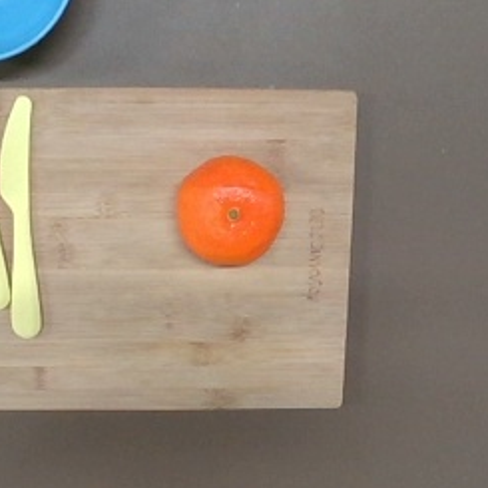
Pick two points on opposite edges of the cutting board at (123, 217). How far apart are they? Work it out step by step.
Real span ~ 23.6 cm
Edge pixels: (123, 90), (123, 409)
Span in the image = 409 - 90 = 319 px
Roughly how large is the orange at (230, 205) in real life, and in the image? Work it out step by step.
Real span ~ 7.3 cm
Edge pixels: (230, 156), (230, 265)
Span in the image = 265 - 156 = 109 px
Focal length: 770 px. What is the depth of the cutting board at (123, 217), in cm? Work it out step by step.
Distance from the camera = focal length * real span / span in the image = 770 * 23.6 / 319 = 57.0 cm
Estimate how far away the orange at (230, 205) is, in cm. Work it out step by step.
Distance from the camera = focal length * real span / span in the image = 770 * 7.3 / 109 = 51.6 cm
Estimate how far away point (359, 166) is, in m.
0.57
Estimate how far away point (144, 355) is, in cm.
58.4
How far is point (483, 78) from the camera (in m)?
0.56
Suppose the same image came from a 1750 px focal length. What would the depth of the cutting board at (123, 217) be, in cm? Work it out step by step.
Distance from the camera = focal length * real span / span in the image = 1750 * 23.6 / 319 = 129.5 cm
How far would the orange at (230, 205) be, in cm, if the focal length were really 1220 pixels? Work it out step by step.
Distance from the camera = focal length * real span / span in the image = 1220 * 7.3 / 109 = 81.7 cm
